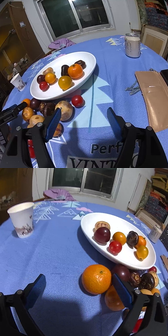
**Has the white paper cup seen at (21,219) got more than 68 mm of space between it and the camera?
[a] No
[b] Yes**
b

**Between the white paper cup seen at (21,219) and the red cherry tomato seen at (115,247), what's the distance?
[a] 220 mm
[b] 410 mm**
a

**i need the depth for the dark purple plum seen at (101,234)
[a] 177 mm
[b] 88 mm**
a

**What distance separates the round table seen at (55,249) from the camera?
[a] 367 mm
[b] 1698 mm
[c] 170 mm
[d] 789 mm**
c

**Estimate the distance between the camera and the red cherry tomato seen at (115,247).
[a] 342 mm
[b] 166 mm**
b

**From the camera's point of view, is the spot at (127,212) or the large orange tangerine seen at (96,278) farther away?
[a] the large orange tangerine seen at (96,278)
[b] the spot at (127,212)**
b

